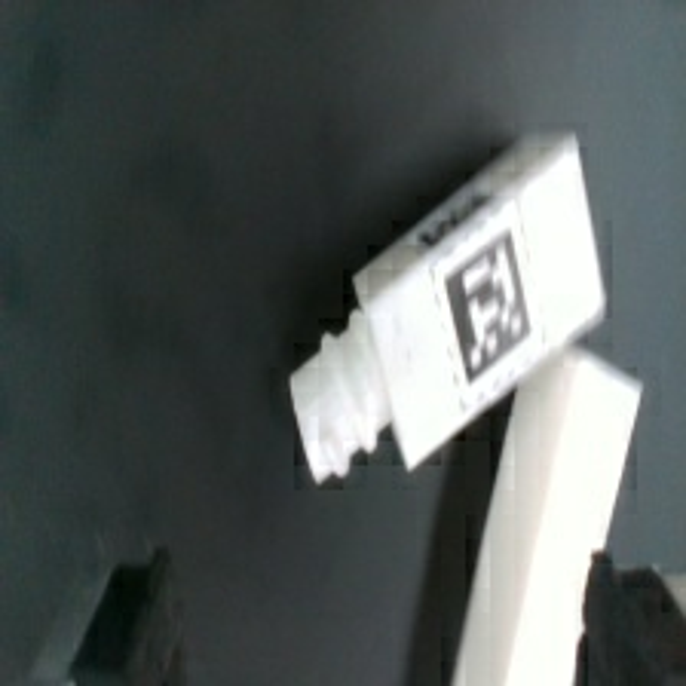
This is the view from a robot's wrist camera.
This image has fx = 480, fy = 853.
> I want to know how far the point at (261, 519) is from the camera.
164mm
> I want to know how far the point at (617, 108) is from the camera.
164mm
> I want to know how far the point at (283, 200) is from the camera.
153mm
